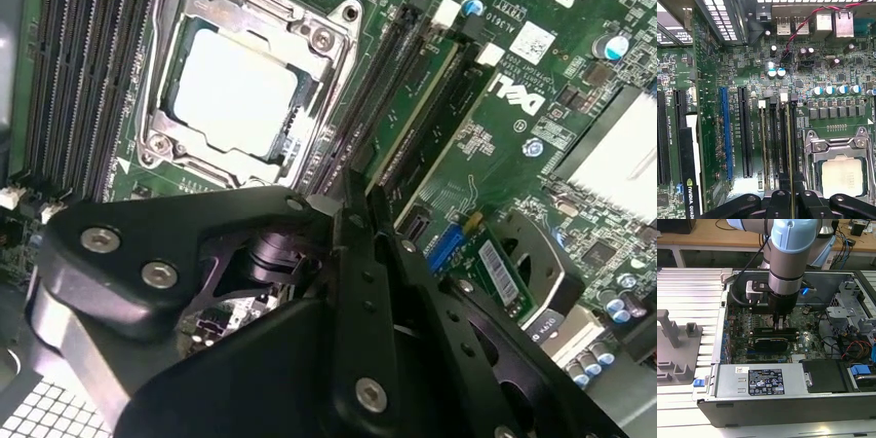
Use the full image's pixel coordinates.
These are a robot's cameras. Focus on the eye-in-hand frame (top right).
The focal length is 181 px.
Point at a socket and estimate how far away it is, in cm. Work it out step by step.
Location: (841, 168)
Endpoints: (812, 169), (873, 164)
Apparent span = √((873 - 812)² + (169 - 164)²) = 61 px
True span ≈ 6.7 cm
Distance = focal length · true span / apparent span = 181 · 6.7 / 61 = 19.9 cm
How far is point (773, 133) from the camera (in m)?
0.185
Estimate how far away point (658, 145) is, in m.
0.173
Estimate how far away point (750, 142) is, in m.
0.183
